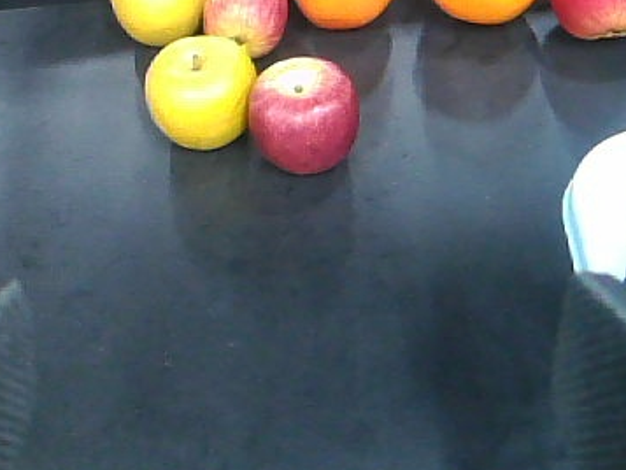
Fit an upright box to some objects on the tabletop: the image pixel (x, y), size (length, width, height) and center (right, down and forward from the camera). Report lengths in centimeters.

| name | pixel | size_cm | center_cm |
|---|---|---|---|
| red apple | [304, 111] | [7.3, 6.1, 6.5] | [-0.5, -7.3, 59.3] |

